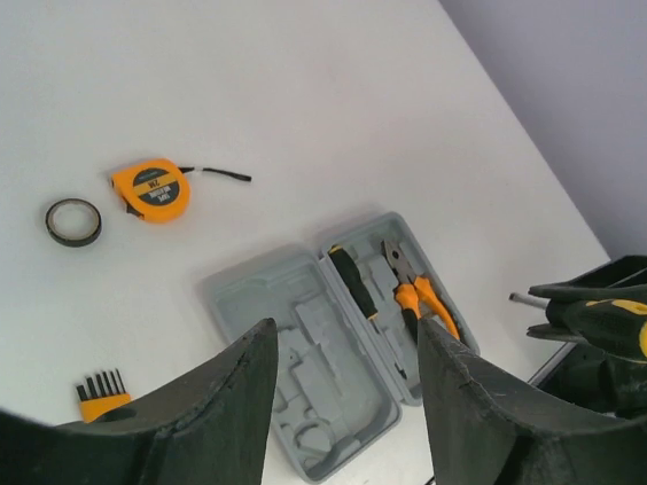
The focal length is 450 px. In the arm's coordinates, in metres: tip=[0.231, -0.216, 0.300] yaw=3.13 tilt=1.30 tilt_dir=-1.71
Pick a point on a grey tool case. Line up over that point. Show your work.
Grey tool case: at (343, 389)
Spot straight below the gripper: (213, 412)
Offset right in the image: about 0.123 m
Offset up in the image: about 0.026 m
Image right, in the arm's axes = (cos(yaw), sin(yaw)) = (cos(3.13), sin(3.13)) = (-1.000, 0.012)
Image up, in the arm's axes = (-sin(yaw), cos(yaw)) = (-0.012, -1.000)
Move = offset right * image right + offset up * image up = 0.123 * (-1.000, 0.012) + 0.026 * (-0.012, -1.000) = (-0.123, -0.025) m
Target = tip + move = (0.231, -0.216) + (-0.123, -0.025) = (0.108, -0.241) m
Length of the move = sqrt((-0.123)^2 + (-0.025)^2) = 0.126 m
Lined up already (within 0.02 m)? 0.126 >= 0.02, so no
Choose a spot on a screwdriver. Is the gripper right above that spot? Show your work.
Screwdriver: at (629, 329)
Spot straight below the gripper: (213, 412)
Offset right in the image: about 0.116 m
Offset up in the image: about 0.008 m
Image right, in the arm's axes = (cos(yaw), sin(yaw)) = (cos(3.13), sin(3.13)) = (-1.000, 0.012)
Image up, in the arm's axes = (-sin(yaw), cos(yaw)) = (-0.012, -1.000)
Move = offset right * image right + offset up * image up = 0.116 * (-1.000, 0.012) + 0.008 * (-0.012, -1.000) = (-0.116, -0.007) m
Target = tip + move = (0.231, -0.216) + (-0.116, -0.007) = (0.115, -0.223) m
Length of the move = sqrt((-0.116)^2 + (-0.007)^2) = 0.116 m
Lined up (within 0.02 m)? 0.116 >= 0.02, so no
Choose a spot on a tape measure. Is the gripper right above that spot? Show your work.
Tape measure: at (155, 192)
Spot straight below the gripper: (213, 412)
Offset right in the image: about -0.078 m
Offset up in the image: about 0.194 m
Image right, in the arm's axes = (cos(yaw), sin(yaw)) = (cos(3.13), sin(3.13)) = (-1.000, 0.012)
Image up, in the arm's axes = (-sin(yaw), cos(yaw)) = (-0.012, -1.000)
Move = offset right * image right + offset up * image up = -0.078 * (-1.000, 0.012) + 0.194 * (-0.012, -1.000) = (0.076, -0.195) m
Target = tip + move = (0.231, -0.216) + (0.076, -0.195) = (0.307, -0.411) m
Length of the move = sqrt(0.076^2 + (-0.195)^2) = 0.209 m
Lined up (within 0.02 m)? 0.209 >= 0.02, so no
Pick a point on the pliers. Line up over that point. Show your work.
Pliers: at (414, 289)
Spot straight below the gripper: (213, 412)
Offset right in the image: about 0.202 m
Offset up in the image: about 0.138 m
Image right, in the arm's axes = (cos(yaw), sin(yaw)) = (cos(3.13), sin(3.13)) = (-1.000, 0.012)
Image up, in the arm's axes = (-sin(yaw), cos(yaw)) = (-0.012, -1.000)
Move = offset right * image right + offset up * image up = 0.202 * (-1.000, 0.012) + 0.138 * (-0.012, -1.000) = (-0.204, -0.136) m
Target = tip + move = (0.231, -0.216) + (-0.204, -0.136) = (0.027, -0.352) m
Length of the move = sqrt((-0.204)^2 + (-0.136)^2) = 0.245 m
Lined up already (within 0.02 m)? 0.245 >= 0.02, so no
